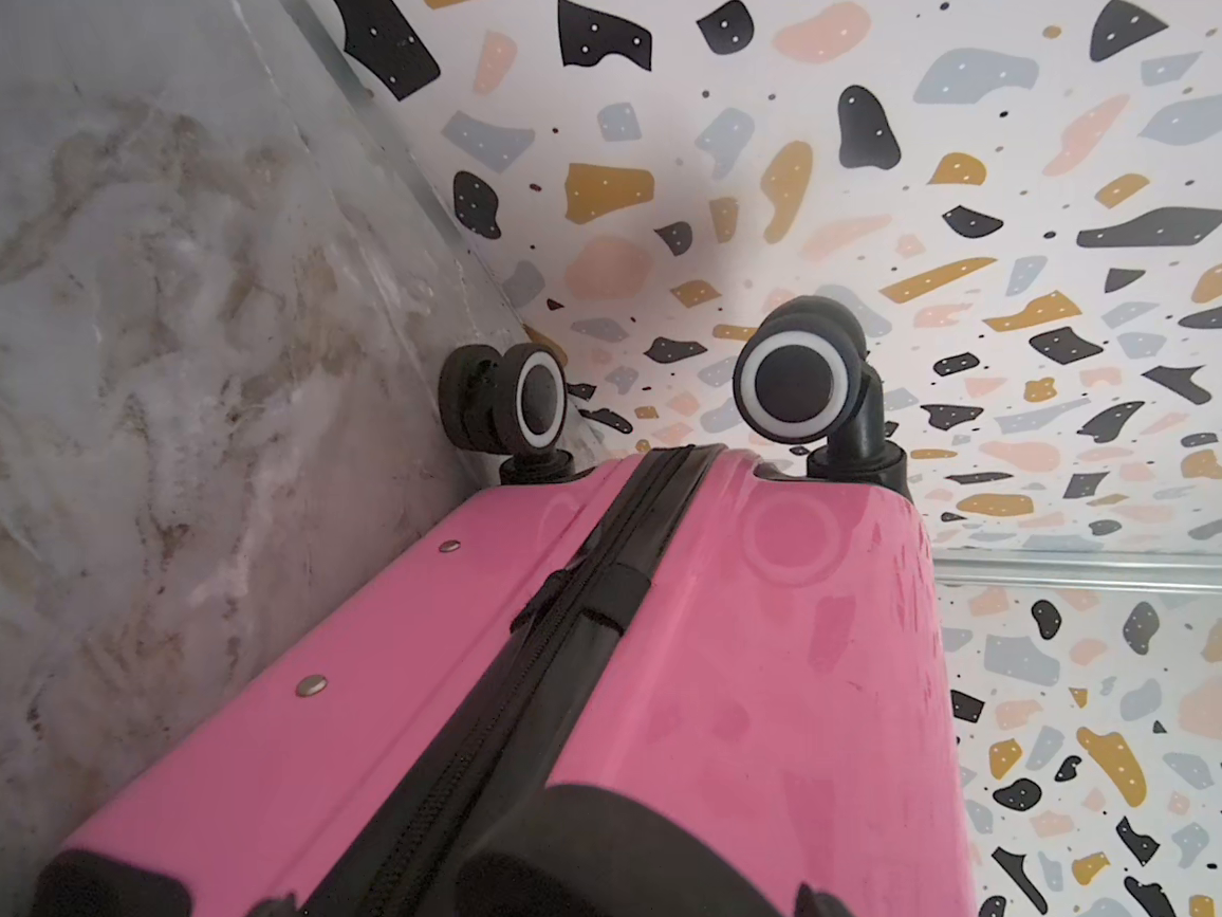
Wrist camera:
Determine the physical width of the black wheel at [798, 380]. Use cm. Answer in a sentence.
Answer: It's about 4.8 centimeters across.
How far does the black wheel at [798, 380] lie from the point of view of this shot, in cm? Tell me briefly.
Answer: Roughly 28.7 centimeters from the viewpoint.
